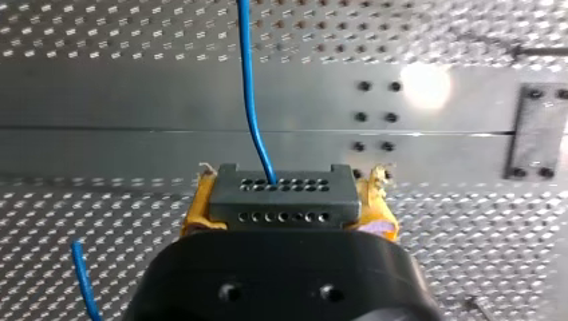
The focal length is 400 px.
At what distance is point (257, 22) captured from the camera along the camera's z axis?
0.375 m

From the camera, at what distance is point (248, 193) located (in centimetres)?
11.7

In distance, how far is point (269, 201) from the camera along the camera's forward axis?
113 mm

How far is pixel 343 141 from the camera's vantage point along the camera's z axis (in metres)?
0.410

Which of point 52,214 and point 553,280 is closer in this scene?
point 52,214

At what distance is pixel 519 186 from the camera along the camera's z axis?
430 millimetres

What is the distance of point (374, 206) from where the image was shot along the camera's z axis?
119 mm

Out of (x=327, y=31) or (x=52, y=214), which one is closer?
(x=327, y=31)

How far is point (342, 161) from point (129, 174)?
220 millimetres

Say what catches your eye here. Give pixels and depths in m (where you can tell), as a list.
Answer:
- connector (284, 194): 0.115 m
- blue cable (245, 74)

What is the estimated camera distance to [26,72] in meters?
0.381

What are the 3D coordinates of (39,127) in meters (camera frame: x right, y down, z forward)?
(-0.239, -0.037, 0.396)

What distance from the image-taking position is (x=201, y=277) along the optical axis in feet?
0.242

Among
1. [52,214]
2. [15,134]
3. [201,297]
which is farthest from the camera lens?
[52,214]

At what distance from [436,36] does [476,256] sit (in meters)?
0.246

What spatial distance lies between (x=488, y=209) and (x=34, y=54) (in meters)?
0.484

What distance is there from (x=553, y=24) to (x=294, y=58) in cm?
25.1

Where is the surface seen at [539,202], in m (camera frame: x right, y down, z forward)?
(0.278, 0.040, 0.436)
